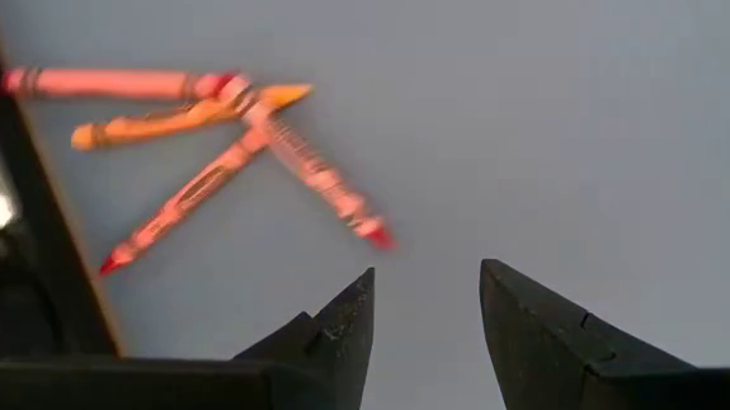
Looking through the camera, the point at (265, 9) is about 160 mm away.
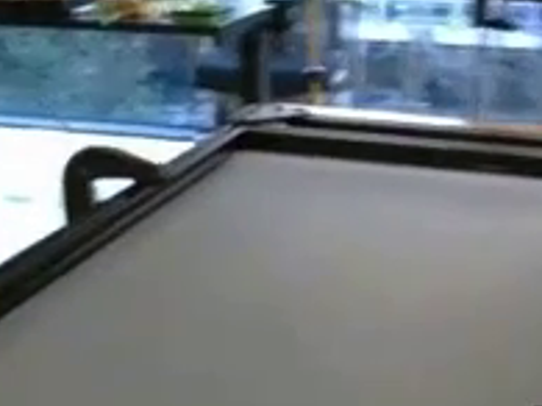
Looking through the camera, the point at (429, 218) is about 633 mm away.
